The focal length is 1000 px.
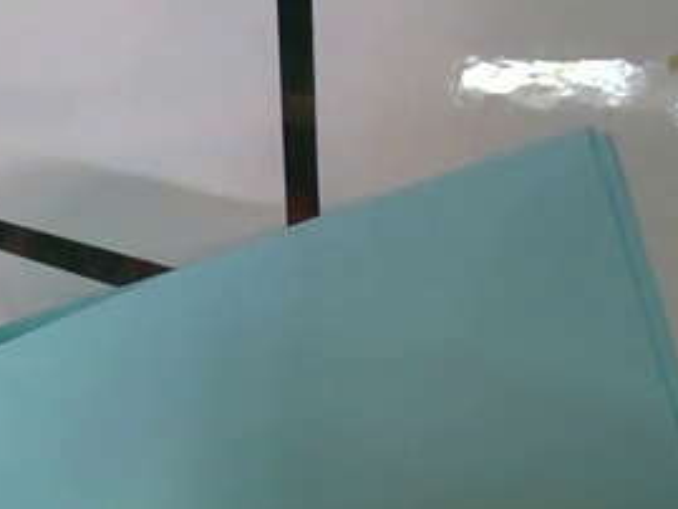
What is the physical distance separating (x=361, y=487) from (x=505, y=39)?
37 millimetres

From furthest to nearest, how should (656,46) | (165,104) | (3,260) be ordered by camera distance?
1. (3,260)
2. (165,104)
3. (656,46)

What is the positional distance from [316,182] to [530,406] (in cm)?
2.5

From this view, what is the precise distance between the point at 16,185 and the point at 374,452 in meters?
0.06

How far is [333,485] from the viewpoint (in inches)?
3.23

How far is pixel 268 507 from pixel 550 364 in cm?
3.1

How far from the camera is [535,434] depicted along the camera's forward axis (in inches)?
2.77

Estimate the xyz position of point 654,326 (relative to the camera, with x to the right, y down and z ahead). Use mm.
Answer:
(20, 5, 64)

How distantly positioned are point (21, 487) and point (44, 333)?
0.02 m

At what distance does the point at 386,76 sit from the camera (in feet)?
0.24

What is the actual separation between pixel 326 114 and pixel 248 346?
0.02 m

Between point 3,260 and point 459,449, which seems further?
point 3,260

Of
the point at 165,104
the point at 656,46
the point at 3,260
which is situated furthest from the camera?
the point at 3,260

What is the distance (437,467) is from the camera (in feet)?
0.25

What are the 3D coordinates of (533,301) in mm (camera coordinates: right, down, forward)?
(13, 3, 69)

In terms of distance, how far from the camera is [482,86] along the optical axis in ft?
0.23

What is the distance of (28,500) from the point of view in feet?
0.33

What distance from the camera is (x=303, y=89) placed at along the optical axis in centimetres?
8.0

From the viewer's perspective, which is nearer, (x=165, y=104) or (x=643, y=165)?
(x=643, y=165)

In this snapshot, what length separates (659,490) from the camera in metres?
0.07

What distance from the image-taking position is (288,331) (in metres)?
0.08

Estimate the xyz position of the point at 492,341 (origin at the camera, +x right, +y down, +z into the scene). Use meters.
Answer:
(0.011, 0.006, 0.071)
